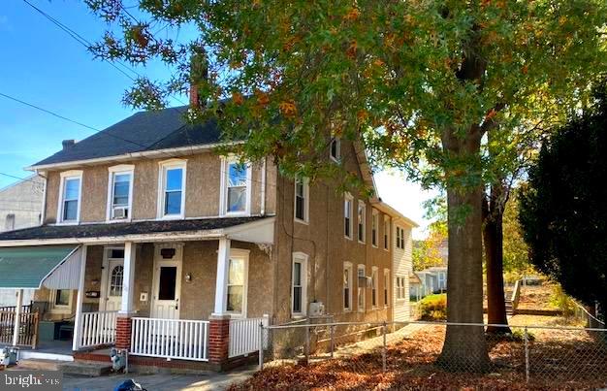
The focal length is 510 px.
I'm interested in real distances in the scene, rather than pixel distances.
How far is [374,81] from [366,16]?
38.7 inches

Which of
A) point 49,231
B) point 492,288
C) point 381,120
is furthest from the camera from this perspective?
point 492,288

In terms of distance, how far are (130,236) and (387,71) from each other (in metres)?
7.69

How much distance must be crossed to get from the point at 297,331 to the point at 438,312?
18.5 metres

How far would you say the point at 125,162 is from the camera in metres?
16.1

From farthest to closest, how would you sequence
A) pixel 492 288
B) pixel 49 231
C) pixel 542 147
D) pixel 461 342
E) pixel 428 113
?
pixel 492 288
pixel 49 231
pixel 542 147
pixel 461 342
pixel 428 113

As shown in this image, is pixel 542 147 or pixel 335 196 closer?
pixel 542 147

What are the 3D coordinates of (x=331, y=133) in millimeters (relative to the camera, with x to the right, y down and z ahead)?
(597, -1340, 11055)

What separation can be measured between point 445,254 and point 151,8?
66678 mm

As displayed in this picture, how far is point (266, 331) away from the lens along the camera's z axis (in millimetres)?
13508

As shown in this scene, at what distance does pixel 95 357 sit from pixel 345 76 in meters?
9.65

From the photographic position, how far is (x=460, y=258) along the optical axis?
37.9 feet

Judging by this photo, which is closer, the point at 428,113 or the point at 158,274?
the point at 428,113

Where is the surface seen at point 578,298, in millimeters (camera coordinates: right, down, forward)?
(6909, 2583, 12867)

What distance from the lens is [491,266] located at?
1906cm

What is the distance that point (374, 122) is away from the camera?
876cm

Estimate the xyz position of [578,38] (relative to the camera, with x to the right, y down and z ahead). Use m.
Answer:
(5.00, -2.86, 9.31)

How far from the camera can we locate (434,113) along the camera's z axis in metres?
7.57

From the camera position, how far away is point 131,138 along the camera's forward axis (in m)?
17.6

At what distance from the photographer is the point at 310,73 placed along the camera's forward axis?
29.4 ft

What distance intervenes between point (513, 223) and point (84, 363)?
21.2 meters

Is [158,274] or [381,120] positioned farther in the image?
[158,274]

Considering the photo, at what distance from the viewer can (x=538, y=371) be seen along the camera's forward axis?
11164 mm
